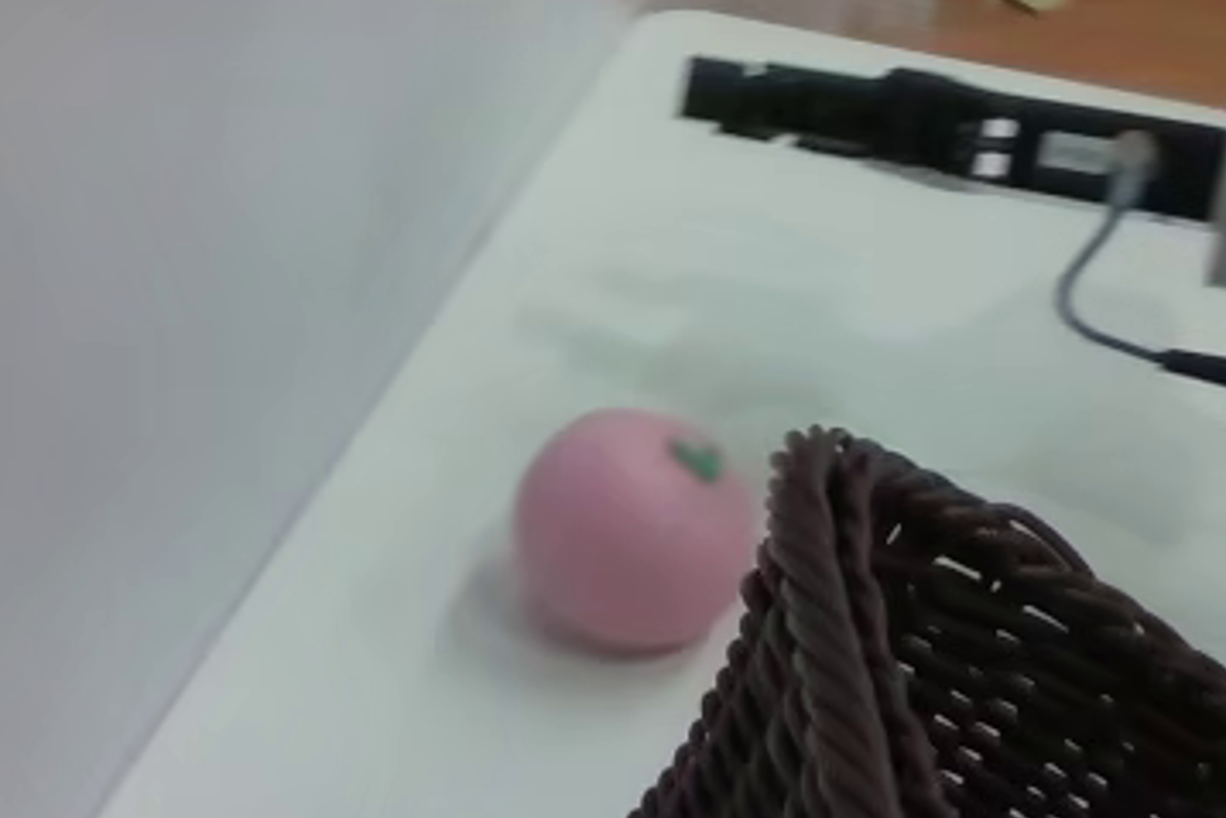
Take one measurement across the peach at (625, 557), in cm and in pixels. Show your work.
Real size ~ 6.4 cm
Opposite edges: (599, 651), (666, 414)
Size in pixels = sqrt((666 - 599)**2 + (651 - 414)**2) = 246 px
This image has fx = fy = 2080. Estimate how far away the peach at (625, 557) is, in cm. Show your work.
Distance from the camera = focal length * real size / size in pixels = 2080 * 6.4 / 246 = 54.1 cm
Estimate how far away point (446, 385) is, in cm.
63.7
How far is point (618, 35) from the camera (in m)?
0.819
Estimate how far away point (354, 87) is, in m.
0.531
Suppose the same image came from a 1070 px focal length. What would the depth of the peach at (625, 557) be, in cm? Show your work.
Distance from the camera = focal length * real size / size in pixels = 1070 * 6.4 / 246 = 27.8 cm
